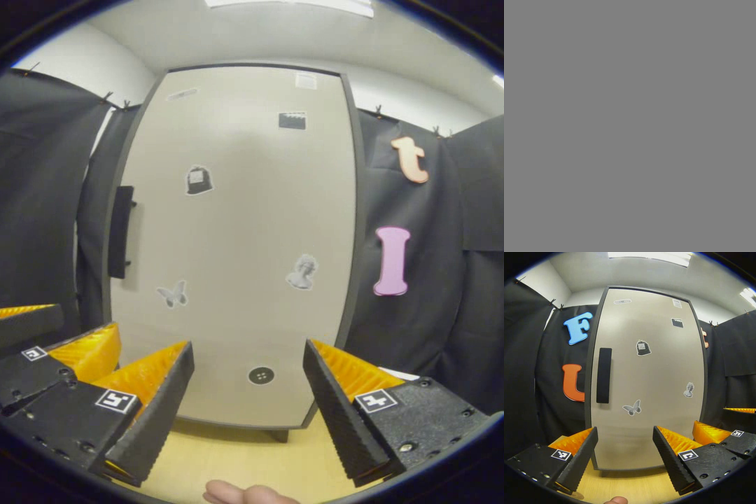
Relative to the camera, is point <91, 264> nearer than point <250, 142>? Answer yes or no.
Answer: No.
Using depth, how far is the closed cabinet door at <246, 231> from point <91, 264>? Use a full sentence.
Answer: The real-world distance between the closed cabinet door at <246, 231> and point <91, 264> is approximately 795 millimetres.
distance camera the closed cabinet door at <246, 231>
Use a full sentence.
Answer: The distance between the lens and the closed cabinet door at <246, 231> is 279 millimetres.
